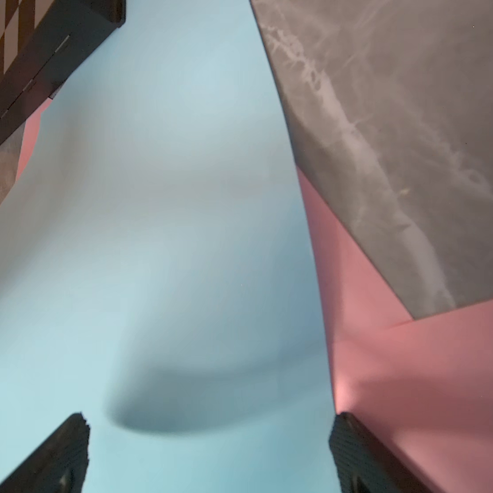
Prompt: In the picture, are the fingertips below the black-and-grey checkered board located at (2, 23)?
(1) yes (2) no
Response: 1

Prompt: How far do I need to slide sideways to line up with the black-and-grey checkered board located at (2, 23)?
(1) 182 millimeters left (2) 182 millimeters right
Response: 1

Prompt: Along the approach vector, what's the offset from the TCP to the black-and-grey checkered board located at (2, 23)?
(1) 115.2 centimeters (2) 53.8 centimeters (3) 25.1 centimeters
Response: 3

